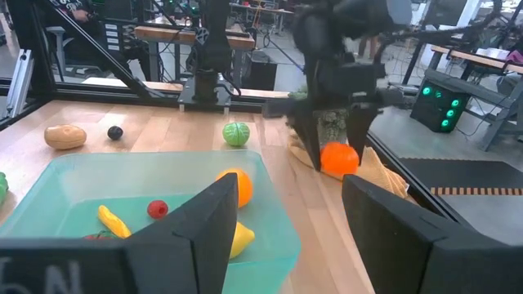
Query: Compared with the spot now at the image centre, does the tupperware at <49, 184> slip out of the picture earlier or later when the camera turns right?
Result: Earlier
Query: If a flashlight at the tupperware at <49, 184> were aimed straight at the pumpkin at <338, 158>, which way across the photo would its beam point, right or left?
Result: Right
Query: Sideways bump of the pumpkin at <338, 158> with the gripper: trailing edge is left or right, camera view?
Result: Left
